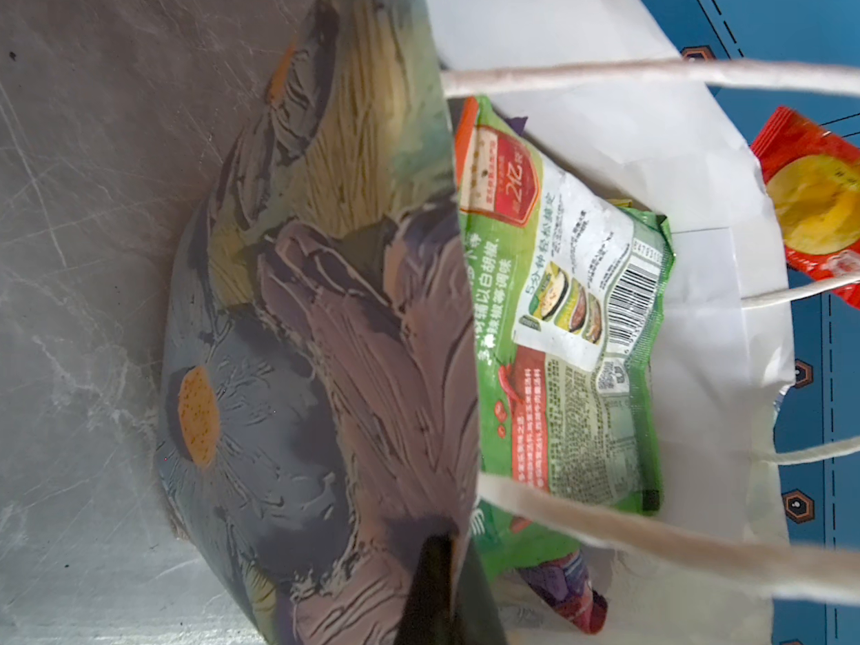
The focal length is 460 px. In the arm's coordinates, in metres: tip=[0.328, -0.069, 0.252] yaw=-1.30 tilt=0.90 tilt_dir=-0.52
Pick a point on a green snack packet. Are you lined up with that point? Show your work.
Green snack packet: pixel (564, 322)
Going straight down, the gripper lands at: (185, 431)
Error right in the picture ≈ 0.071 m
Error up in the picture ≈ 0.051 m
Picture right, in the arm's axes = (cos(yaw), sin(yaw)) = (cos(-1.30), sin(-1.30)) = (0.267, -0.964)
Picture up, in the arm's axes = (-sin(yaw), cos(yaw)) = (0.964, 0.267)
Move = error right · picture right + error up · picture up = 0.071 · (0.267, -0.964) + 0.051 · (0.964, 0.267) = (0.068, -0.055) m
New position = tip + move = (0.328, -0.069) + (0.068, -0.055) = (0.396, -0.124) m
Distance to move = √(0.068² + (-0.055)²) = 0.087 m
Lined up (within 0.02 m)? 0.087 ≥ 0.02, so no
